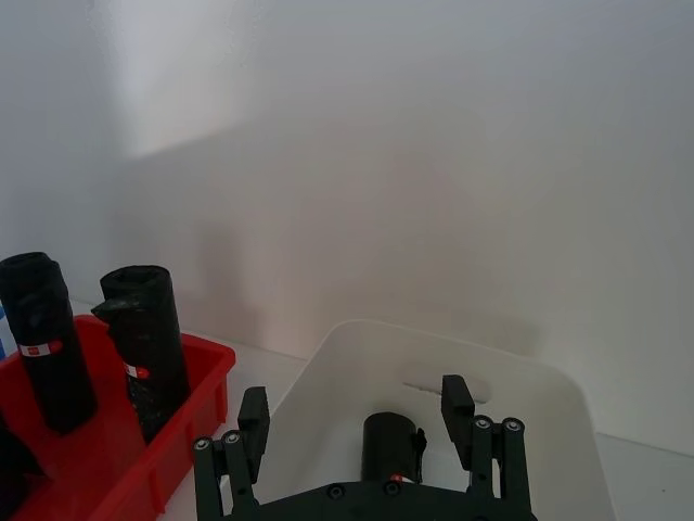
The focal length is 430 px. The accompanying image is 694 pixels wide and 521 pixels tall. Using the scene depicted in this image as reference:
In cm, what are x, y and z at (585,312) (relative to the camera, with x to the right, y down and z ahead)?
(21.1, 4.5, 37.3)

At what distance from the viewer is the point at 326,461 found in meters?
0.362

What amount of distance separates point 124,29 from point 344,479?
1.486 ft

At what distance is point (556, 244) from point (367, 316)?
19.2cm

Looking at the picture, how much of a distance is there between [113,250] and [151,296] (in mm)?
262

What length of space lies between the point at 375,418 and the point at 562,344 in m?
0.185

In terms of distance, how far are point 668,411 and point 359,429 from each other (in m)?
0.284

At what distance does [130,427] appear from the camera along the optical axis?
388mm

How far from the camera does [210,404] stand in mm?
371

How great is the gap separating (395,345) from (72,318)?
272 mm

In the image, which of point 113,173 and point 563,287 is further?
point 113,173

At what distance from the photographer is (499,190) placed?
0.355 metres

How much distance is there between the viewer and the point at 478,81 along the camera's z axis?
0.328m

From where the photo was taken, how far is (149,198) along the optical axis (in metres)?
0.470

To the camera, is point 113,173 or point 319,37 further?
point 113,173

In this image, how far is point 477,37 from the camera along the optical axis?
12.44 inches

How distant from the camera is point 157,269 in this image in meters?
0.319

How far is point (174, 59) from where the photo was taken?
397 millimetres

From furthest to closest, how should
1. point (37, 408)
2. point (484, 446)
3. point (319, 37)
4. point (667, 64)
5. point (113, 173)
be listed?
point (113, 173) > point (37, 408) > point (319, 37) > point (667, 64) > point (484, 446)

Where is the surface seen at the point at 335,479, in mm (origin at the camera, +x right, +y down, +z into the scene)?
(-8, 181, 352)

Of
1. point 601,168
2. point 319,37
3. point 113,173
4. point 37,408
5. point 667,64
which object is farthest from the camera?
point 113,173

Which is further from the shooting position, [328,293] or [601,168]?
[328,293]

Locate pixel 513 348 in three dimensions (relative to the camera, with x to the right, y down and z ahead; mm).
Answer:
(162, 85, 410)
